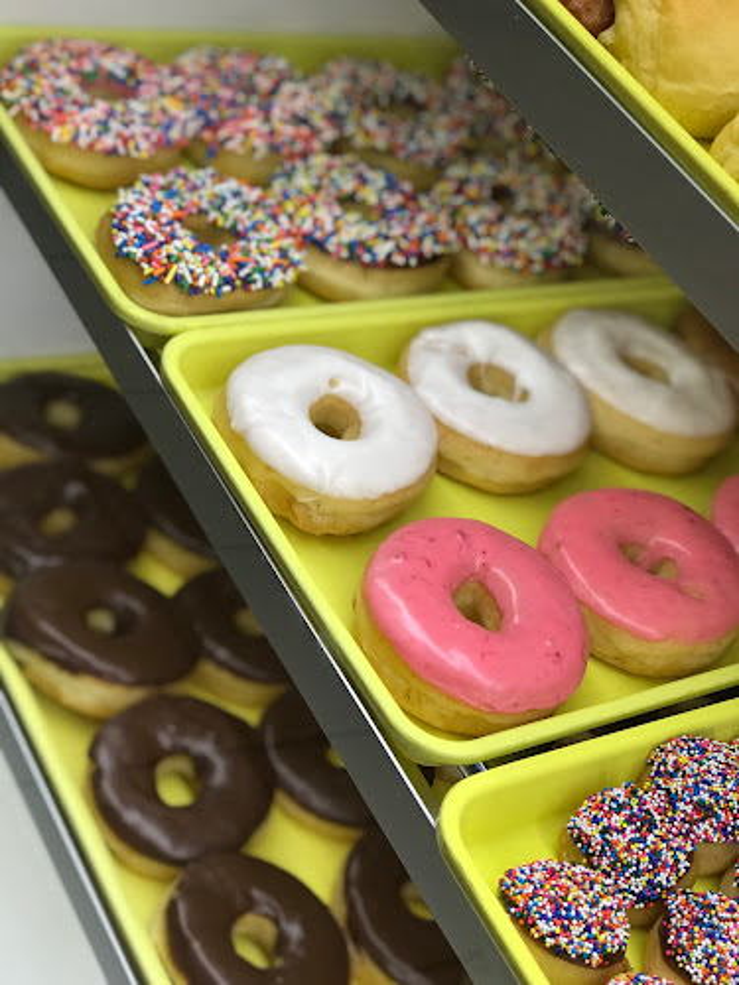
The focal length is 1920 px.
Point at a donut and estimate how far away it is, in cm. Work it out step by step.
Pixel: (470, 627)
Edge pixels: (369, 562), (572, 692)
Apparent size = sqrt((572 - 369)^2 + (692 - 562)^2) = 241 px
Real size: about 9.5 cm
Distance from the camera = focal length * real size / apparent size = 1920 * 9.5 / 241 = 75.7 cm
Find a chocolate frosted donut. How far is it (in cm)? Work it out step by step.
Pixel: (198, 763)
Edge pixels: (93, 796), (268, 769)
Apparent size = sqrt((268 - 93)^2 + (796 - 769)^2) = 177 px
Real size: about 8.2 cm
Distance from the camera = focal length * real size / apparent size = 1920 * 8.2 / 177 = 88.9 cm
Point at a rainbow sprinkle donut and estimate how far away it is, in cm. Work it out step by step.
Pixel: (188, 249)
Edge pixels: (99, 229), (300, 259)
Apparent size = sqrt((300 - 99)^2 + (259 - 229)^2) = 203 px
Real size: about 9.5 cm
Distance from the camera = focal length * real size / apparent size = 1920 * 9.5 / 203 = 89.9 cm
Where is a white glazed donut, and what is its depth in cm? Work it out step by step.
Pixel: (328, 438)
Edge pixels: (227, 385), (424, 487)
Apparent size = sqrt((424 - 227)^2 + (487 - 385)^2) = 222 px
Real size: about 9.4 cm
Distance from the camera = focal length * real size / apparent size = 1920 * 9.4 / 222 = 81.3 cm
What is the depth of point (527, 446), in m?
0.854
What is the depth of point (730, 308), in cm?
67.2
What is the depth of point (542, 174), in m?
1.036
